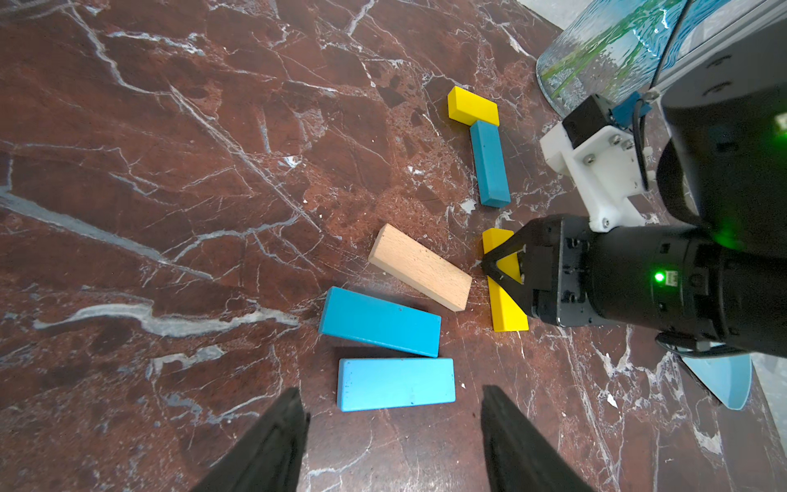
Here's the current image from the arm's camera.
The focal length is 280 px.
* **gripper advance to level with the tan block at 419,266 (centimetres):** 13
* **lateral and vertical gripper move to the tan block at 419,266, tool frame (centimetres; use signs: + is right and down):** (2, 3)
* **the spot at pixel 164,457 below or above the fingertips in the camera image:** below
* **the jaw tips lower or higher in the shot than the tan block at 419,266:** lower
